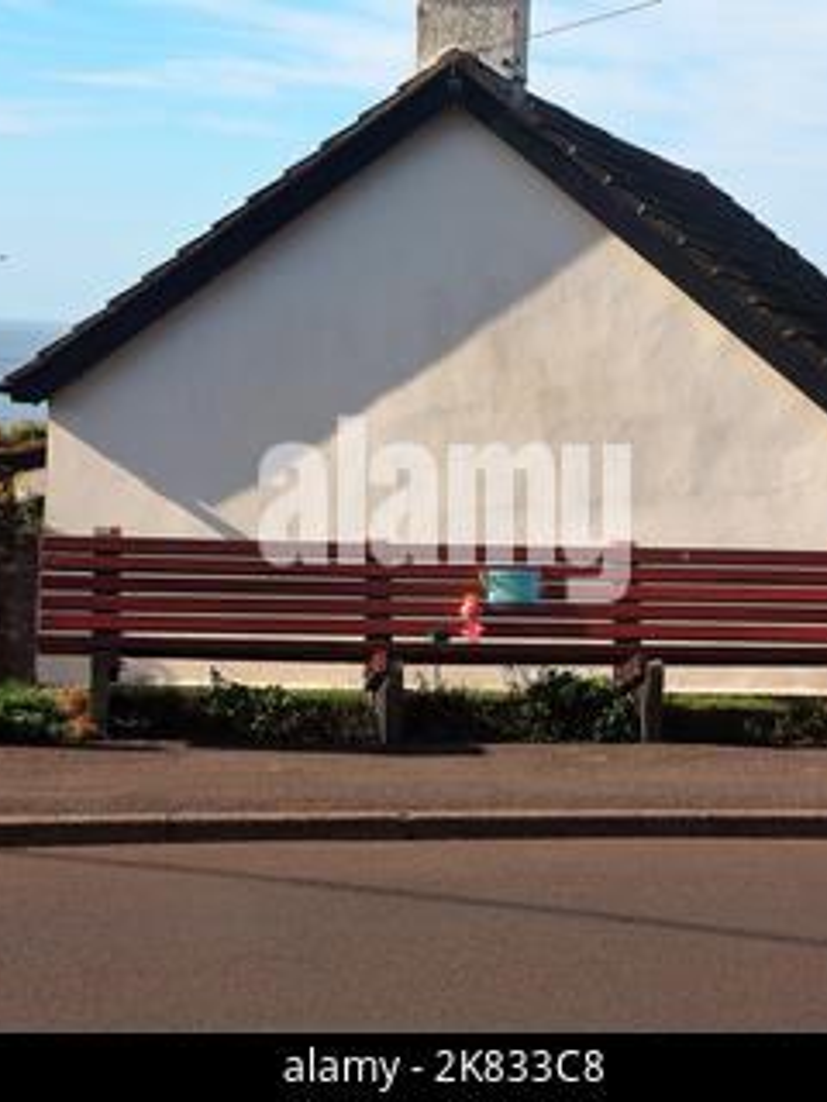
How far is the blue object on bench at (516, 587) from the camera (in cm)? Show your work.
Opposite edges: (482, 587), (543, 587)
Real size ≈ 38.6 cm
Apparent size = 543 - 482 = 61 px
Focal length ≈ 2090 px
Distance from the camera = focal length * real size / apparent size = 2090 * 38.6 / 61 = 1322.5 cm
